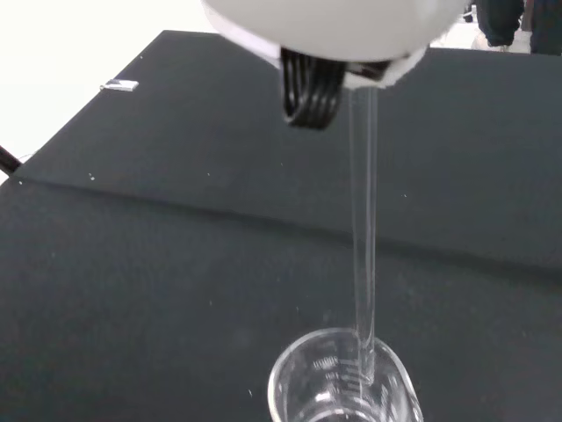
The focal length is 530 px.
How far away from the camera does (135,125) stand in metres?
0.60

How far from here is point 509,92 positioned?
58.6 centimetres

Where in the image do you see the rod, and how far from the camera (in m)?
(363, 229), 0.461 m

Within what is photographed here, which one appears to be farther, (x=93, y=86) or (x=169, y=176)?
(x=93, y=86)

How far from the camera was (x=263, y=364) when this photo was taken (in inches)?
14.82

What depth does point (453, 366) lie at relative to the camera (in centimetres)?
36.3

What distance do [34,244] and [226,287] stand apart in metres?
0.19

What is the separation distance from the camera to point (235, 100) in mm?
624

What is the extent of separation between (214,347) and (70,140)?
32.8 centimetres

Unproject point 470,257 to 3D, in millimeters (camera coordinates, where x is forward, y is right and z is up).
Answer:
(428, 148, -36)

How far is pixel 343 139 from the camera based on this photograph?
55.4cm

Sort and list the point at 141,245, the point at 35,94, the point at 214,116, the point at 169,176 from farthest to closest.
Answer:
1. the point at 35,94
2. the point at 214,116
3. the point at 169,176
4. the point at 141,245

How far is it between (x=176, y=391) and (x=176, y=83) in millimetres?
413

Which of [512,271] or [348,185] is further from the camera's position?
[348,185]

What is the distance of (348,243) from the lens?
0.45 meters

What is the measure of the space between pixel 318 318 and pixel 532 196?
8.81 inches

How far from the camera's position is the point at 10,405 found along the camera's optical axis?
0.37 metres

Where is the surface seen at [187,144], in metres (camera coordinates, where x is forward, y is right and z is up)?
(0.571, -0.102, 0.072)
